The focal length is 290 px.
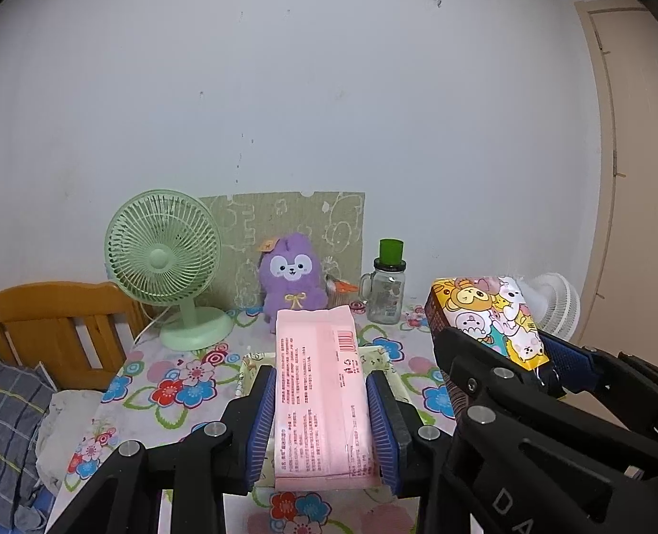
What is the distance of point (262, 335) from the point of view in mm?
609

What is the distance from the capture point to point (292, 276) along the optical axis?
0.63 metres

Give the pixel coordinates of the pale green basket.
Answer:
[252, 365]

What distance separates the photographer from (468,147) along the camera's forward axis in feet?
2.35

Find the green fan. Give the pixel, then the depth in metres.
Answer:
(164, 262), 0.434 metres

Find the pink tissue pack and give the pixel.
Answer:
[320, 395]

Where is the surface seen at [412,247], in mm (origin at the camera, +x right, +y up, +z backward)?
(227, 56, -779)

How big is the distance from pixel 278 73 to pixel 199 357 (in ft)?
2.15

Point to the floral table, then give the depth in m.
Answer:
(202, 386), 0.439 m

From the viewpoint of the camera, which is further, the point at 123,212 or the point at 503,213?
the point at 503,213

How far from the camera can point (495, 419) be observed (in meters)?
0.06

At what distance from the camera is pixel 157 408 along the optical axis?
0.37 metres

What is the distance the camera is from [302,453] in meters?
0.09

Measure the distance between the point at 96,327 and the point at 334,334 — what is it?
0.83m

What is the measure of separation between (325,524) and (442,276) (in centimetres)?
73.5

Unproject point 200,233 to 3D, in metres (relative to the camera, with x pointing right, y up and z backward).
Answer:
(-0.217, 0.061, -0.462)

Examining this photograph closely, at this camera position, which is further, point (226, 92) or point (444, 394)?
point (226, 92)

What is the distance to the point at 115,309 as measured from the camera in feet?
2.04

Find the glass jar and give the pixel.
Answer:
(386, 291)

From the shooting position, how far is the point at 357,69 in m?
0.60

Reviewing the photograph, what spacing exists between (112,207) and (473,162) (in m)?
0.97

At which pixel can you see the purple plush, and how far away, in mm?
(290, 277), 624 mm

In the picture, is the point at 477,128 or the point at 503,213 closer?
the point at 477,128
